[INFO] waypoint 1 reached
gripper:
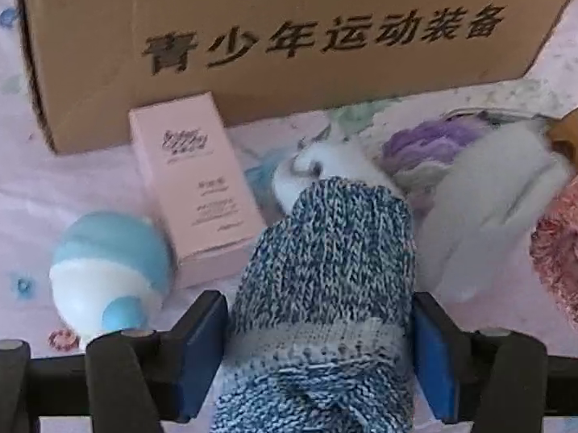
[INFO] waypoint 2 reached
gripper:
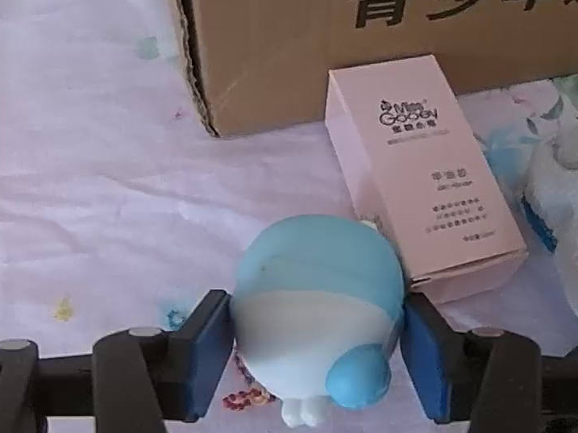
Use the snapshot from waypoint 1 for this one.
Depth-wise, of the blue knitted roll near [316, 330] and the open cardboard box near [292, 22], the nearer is the blue knitted roll.
